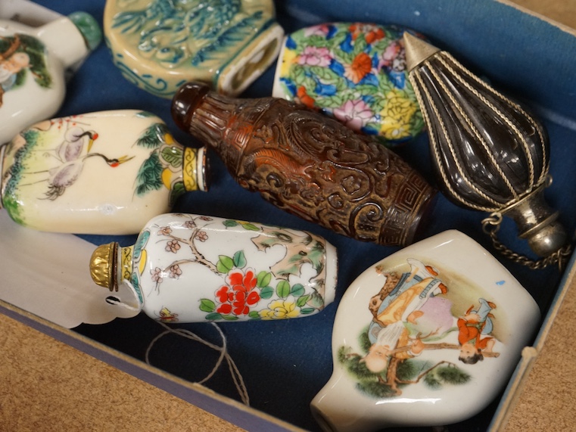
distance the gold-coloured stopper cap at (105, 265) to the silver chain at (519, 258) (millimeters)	122
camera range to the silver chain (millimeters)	306
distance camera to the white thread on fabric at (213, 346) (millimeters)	300
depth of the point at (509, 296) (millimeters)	281
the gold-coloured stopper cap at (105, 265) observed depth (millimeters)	282
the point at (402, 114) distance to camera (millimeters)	309
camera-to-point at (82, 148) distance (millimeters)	306
